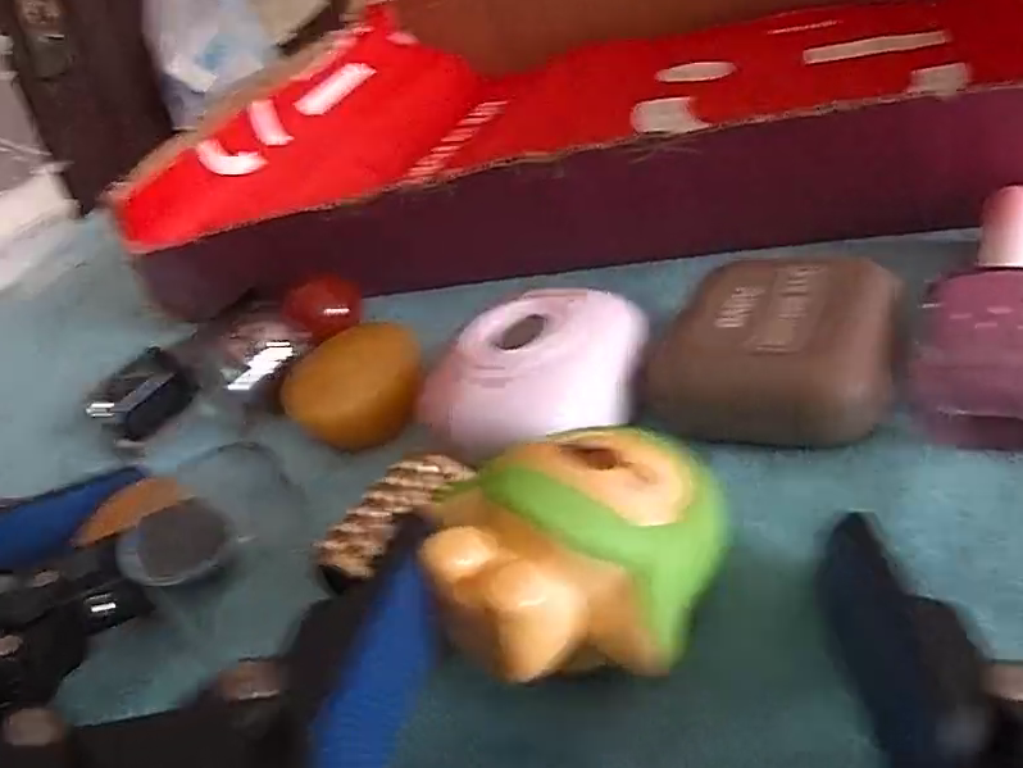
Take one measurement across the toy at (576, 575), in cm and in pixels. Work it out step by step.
Actual span ≈ 3.7 cm
Edges: (569, 433), (582, 670)
Apparent span = √((582 − 569)² + (670 − 433)²) = 237 px
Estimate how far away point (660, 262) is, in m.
0.223
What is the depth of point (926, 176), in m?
0.183
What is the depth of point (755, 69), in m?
0.345
